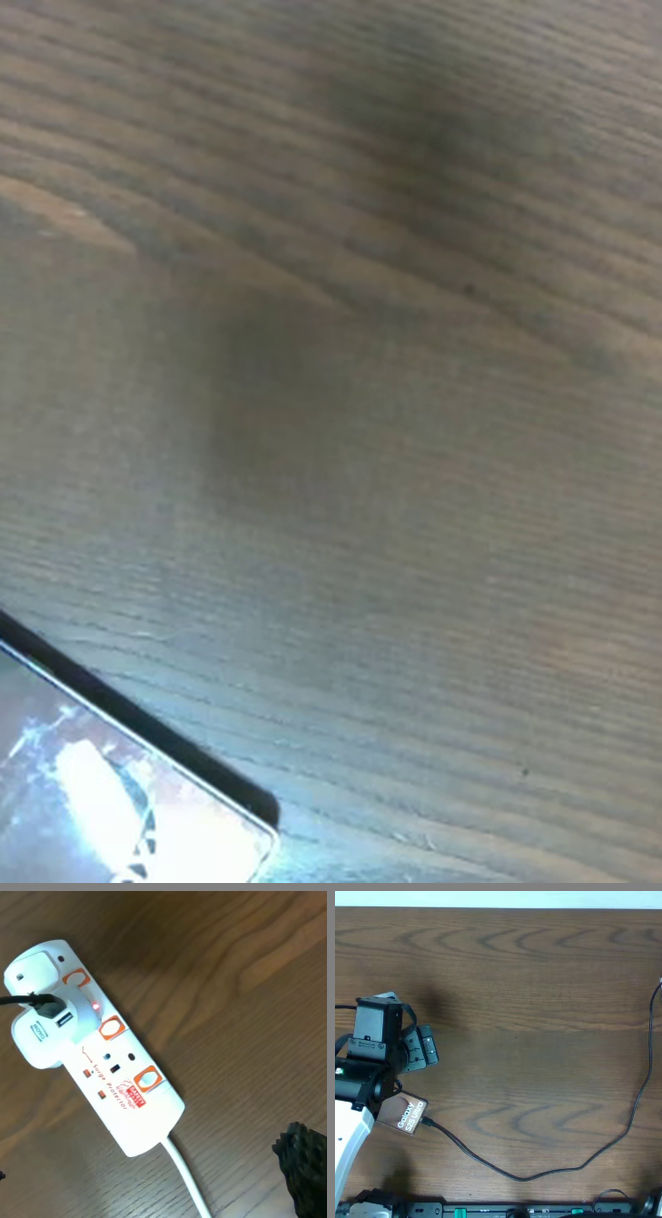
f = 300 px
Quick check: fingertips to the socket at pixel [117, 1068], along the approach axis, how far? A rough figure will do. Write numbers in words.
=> fifteen centimetres
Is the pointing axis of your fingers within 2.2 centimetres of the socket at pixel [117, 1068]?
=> no
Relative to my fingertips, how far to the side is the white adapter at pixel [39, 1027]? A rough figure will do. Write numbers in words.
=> seven centimetres left
